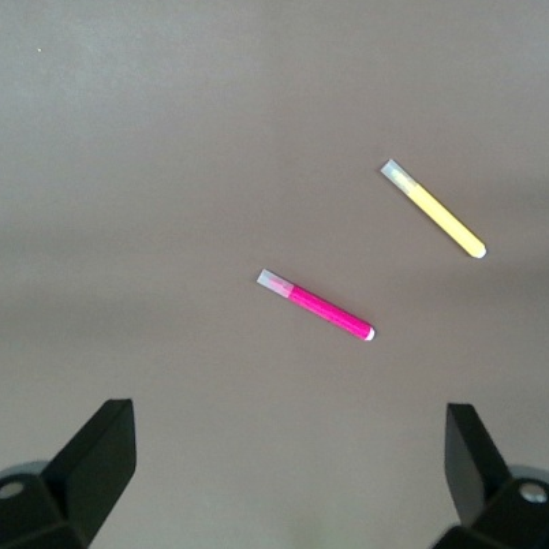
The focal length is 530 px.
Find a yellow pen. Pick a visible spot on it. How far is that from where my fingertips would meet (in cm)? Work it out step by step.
Where the fingertips would meet: at (295, 415), depth ≈ 16.4 cm
Yellow pen: at (391, 170), depth ≈ 51.1 cm
Forward = object depth - fingertip depth = 51.1 - 16.4 = 34.7 cm
Right of the fingertips ≈ 7.0 cm
Down from the fingertips ≈ -11.1 cm
Distance = √(forward² + right² + down²) = √(34.7² + 7.0² + (-11.1)²) = 37.1 cm
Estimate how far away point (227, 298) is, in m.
0.550
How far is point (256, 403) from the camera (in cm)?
57.9
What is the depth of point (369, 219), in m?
0.526
